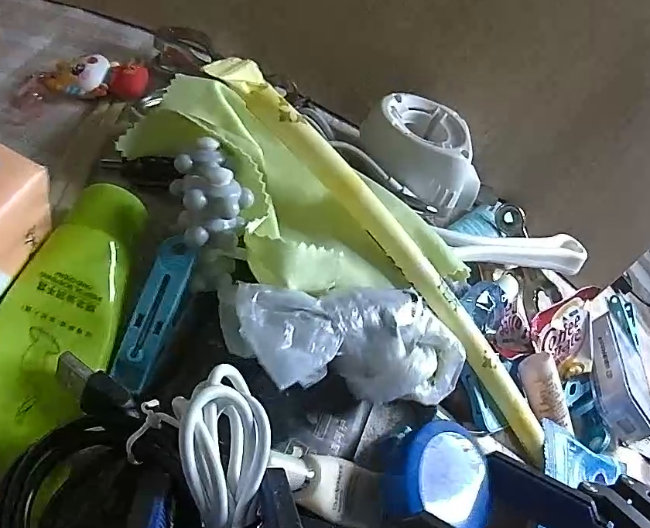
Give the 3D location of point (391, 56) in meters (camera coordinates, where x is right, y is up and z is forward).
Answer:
(0.042, 0.119, 0.254)

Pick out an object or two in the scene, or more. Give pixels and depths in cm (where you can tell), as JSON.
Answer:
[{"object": "coiled black cable", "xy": [53, 498]}, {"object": "coiled white USB cable", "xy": [227, 492]}, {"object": "green bottle", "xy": [62, 305], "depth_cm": 13.4}]

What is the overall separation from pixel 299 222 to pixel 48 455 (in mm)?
117

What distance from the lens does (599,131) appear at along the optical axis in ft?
0.833

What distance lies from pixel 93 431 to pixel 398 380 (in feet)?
0.326

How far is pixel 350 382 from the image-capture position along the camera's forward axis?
0.513ft

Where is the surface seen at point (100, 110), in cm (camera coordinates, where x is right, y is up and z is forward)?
(-10.3, 7.9, 20.4)

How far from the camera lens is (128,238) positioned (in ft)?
0.498

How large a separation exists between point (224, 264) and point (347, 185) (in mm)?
54

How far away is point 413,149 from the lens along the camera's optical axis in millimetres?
228

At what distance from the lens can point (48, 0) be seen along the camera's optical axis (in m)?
0.243

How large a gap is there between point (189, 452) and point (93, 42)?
242 mm

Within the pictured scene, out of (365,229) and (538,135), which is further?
(538,135)

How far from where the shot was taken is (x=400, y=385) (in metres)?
0.158

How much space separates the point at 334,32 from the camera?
0.819ft

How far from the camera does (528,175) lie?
283mm

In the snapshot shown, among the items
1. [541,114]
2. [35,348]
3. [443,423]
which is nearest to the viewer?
[35,348]

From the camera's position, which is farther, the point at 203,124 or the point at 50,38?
the point at 50,38
